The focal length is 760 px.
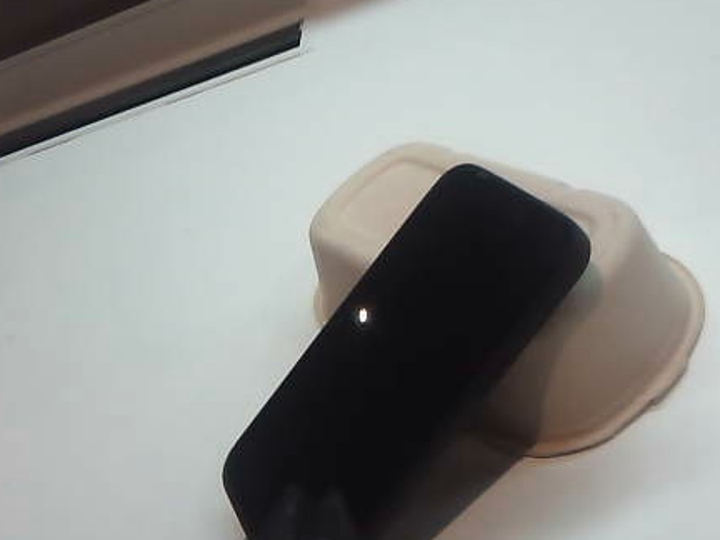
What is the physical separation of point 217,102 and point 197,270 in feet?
0.717

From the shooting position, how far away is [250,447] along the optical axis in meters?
0.301

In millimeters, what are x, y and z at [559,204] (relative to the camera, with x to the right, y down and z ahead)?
(80, -27, 302)

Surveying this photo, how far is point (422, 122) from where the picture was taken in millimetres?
490

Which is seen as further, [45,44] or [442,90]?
[45,44]

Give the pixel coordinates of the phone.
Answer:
(419, 345)

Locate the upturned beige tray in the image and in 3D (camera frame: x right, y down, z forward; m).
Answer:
[627,312], at (0.098, 0.016, 0.277)

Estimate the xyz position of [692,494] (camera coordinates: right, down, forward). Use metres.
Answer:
(0.112, 0.075, 0.258)

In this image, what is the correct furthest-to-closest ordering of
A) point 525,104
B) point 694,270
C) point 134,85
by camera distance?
point 134,85
point 525,104
point 694,270

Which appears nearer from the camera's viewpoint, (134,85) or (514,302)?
(514,302)

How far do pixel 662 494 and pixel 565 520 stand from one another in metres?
0.034

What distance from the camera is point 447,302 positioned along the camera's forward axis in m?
0.275

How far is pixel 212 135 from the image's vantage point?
1.935 feet

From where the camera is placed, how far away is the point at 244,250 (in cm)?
46.2

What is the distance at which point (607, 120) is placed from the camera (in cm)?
41.8

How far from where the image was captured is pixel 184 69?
707 millimetres

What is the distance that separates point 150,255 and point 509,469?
293 mm

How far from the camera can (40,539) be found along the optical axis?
1.178ft

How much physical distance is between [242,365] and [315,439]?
0.379 feet
